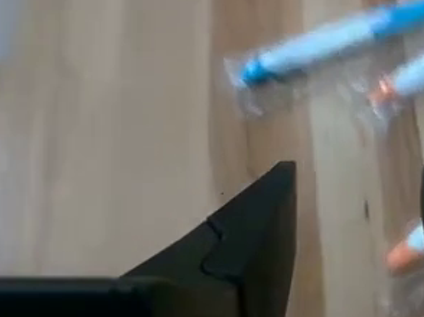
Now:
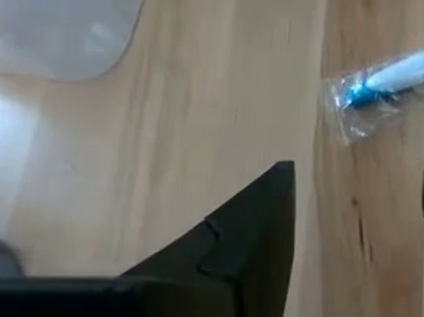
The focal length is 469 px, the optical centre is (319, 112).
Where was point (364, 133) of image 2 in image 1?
[259, 108]
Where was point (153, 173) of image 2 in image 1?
[46, 173]
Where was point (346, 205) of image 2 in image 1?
[244, 176]
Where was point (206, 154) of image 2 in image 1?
[102, 148]
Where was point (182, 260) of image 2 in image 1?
on the gripper
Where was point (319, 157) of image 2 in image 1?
[215, 137]
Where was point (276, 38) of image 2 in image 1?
[163, 33]
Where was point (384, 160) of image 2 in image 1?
[275, 132]
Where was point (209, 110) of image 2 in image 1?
[102, 105]
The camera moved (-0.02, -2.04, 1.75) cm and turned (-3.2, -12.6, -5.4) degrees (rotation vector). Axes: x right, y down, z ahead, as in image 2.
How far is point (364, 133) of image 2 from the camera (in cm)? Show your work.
Same point in image 1: (259, 108)
Lens distortion: small
Corrected for the turn = (259, 108) rotated by (3.2, 12.6, 5.4) degrees = (364, 81)
Disparity in y = 81 - 133 = -52 px
Pixels from centre = 81 - 112 = -31 px
Depth = (focal length * move down - pixels from centre * move ahead) / disparity = (469 * (-2.04) - (-31) * 1.75) / (-52) = (-956.76 - (-54.25)) / (-52) = -902.51 / (-52) = 17.4 cm
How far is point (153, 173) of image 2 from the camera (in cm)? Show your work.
Same point in image 1: (46, 173)
Lens distortion: small
Corrected for the turn = (46, 173) rotated by (3.2, 12.6, 5.4) degrees = (168, 123)
Disparity in y = 123 - 173 = -50 px
Pixels from centre = 123 - 112 = 11 px
Depth = (focal length * move down - pixels from centre * move ahead) / disparity = (469 * (-2.04) - 11 * 1.75) / (-50) = (-956.76 - 19.25) / (-50) = -976.01 / (-50) = 19.5 cm
